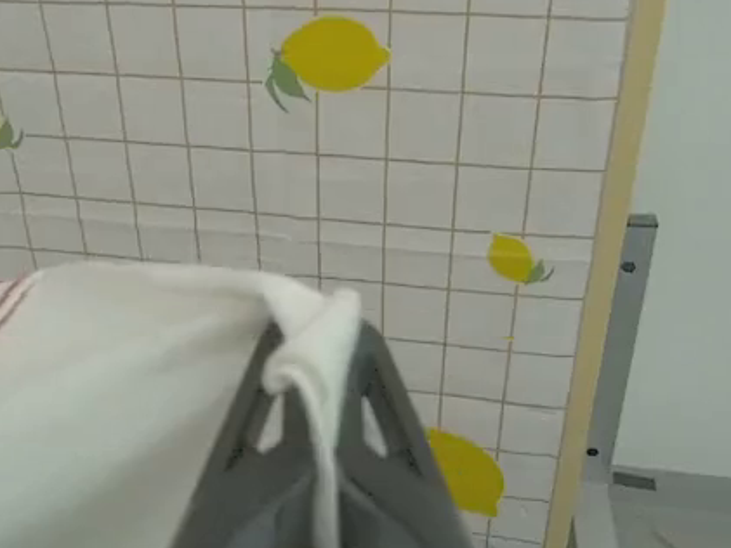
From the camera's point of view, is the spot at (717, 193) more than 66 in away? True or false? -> False
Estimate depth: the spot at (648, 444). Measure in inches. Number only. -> 36.0
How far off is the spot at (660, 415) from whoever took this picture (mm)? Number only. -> 895
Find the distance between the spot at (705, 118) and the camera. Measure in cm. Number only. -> 73.7
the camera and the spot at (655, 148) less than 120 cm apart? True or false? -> True
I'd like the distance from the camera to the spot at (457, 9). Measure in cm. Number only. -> 54.6
